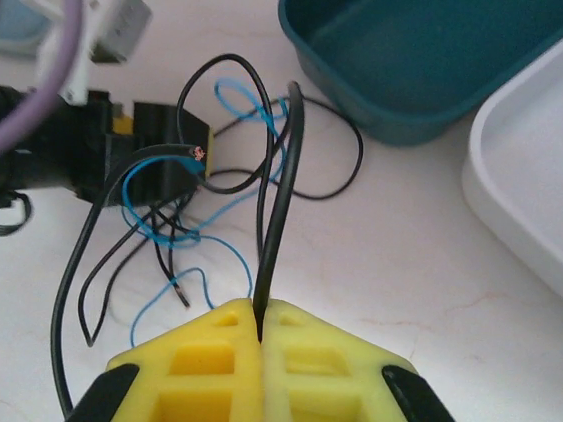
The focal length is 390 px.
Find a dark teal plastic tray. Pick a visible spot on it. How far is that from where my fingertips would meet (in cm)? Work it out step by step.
Where the fingertips would meet: at (260, 322), depth ≈ 9.4 cm
Dark teal plastic tray: at (407, 31), depth ≈ 32.9 cm
Ahead = object depth − fingertip depth = 32.9 − 9.4 = 23.5 cm
Right of the fingertips ≈ 12.7 cm
Down from the fingertips ≈ -16.1 cm
Distance = √(ahead² + right² + down²) = √(23.5² + 12.7² + (-16.1)²) = 31.2 cm
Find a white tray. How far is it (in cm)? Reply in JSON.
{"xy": [520, 169], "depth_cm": 27.2}
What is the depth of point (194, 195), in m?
0.318
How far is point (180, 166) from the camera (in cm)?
24.4
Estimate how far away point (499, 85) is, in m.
0.231
